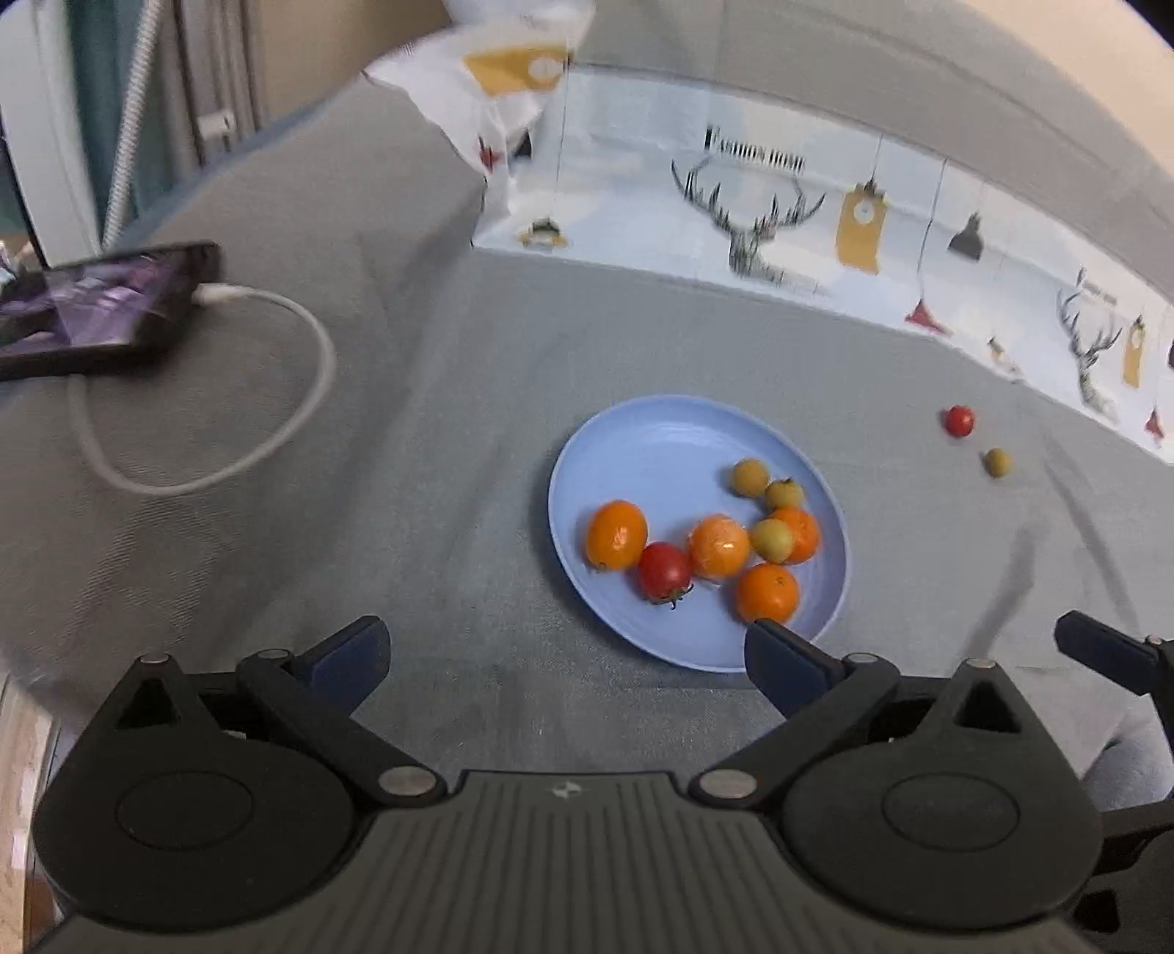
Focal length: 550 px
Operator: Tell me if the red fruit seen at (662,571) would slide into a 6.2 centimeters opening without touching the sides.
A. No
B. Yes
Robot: B
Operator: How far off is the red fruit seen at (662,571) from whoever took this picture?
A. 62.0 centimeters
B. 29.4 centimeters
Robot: B
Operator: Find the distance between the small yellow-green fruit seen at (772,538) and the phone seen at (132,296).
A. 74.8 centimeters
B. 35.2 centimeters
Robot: B
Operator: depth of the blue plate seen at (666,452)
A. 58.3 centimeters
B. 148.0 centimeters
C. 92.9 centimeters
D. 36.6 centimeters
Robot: D
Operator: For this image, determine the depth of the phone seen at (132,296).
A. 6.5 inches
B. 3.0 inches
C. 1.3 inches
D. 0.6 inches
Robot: A
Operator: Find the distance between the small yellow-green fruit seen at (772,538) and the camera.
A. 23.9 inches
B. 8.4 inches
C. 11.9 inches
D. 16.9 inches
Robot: C
